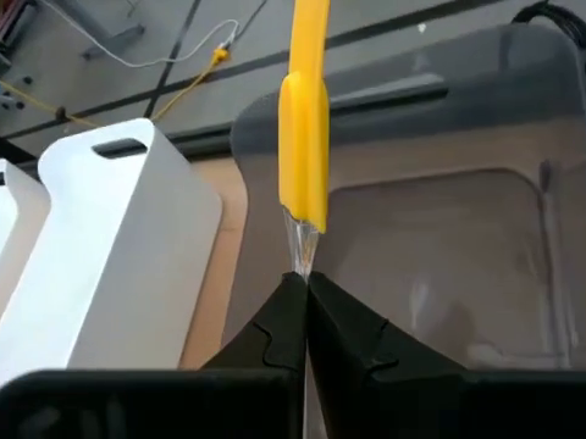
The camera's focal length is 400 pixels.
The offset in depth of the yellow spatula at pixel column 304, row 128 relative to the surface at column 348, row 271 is -11.4 cm.
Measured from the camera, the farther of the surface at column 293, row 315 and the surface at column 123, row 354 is the surface at column 123, row 354.
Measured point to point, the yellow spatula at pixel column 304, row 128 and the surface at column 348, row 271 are 12.9 cm apart.
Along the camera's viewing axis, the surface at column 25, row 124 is 307.5 cm out.
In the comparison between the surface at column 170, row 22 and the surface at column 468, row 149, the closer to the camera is the surface at column 468, row 149.
